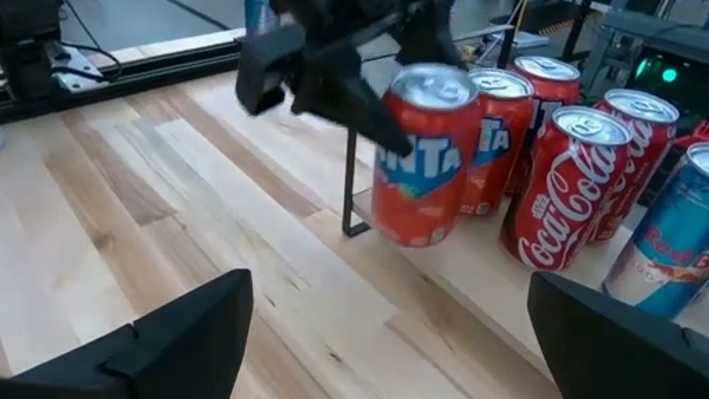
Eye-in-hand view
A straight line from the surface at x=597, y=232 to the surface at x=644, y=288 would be 3.6 inches long.
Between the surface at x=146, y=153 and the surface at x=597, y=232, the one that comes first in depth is the surface at x=597, y=232.
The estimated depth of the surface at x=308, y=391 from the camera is 12.3 inches.
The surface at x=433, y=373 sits 13.0 inches from the camera.
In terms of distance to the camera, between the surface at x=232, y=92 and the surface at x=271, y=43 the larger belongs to the surface at x=232, y=92.
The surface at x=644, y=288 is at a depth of 12.0 inches.
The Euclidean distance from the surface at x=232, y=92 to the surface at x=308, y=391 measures 19.9 inches.
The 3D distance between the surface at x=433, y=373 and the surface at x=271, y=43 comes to 9.9 inches.
